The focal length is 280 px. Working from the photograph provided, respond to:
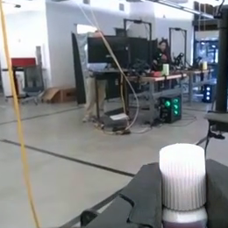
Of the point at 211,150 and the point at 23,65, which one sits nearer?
the point at 211,150

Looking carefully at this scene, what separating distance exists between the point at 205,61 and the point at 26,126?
3.870m

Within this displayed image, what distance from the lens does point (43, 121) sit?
18.144 feet

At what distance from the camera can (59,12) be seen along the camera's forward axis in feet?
21.679

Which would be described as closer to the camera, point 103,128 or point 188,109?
point 103,128

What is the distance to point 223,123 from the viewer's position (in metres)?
1.026

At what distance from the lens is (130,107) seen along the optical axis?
17.832ft

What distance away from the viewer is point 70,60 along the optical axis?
680.3cm

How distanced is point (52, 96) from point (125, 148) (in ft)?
11.245

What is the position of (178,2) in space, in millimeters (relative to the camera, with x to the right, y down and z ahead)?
(1423, -2438, 6152)

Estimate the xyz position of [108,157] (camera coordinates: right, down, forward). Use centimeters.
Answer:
(-6.0, 54.3, 358.2)

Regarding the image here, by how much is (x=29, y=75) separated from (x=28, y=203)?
475.0 centimetres

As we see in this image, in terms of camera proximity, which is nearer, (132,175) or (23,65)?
(132,175)

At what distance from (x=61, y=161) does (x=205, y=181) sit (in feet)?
11.562

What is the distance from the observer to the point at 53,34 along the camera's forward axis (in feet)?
21.837

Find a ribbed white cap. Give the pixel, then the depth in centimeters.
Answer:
(182, 175), 8.7 centimeters

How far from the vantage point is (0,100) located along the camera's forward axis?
263.47 inches

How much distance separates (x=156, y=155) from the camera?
3.556 metres
